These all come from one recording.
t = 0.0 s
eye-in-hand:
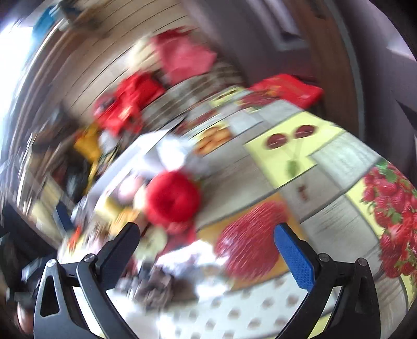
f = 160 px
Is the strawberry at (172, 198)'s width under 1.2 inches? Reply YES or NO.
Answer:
NO
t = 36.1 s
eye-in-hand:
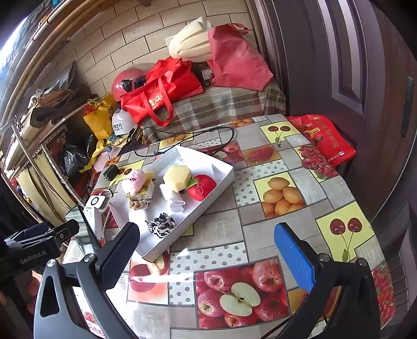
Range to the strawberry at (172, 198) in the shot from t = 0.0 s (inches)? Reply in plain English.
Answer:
About 6.8 inches.
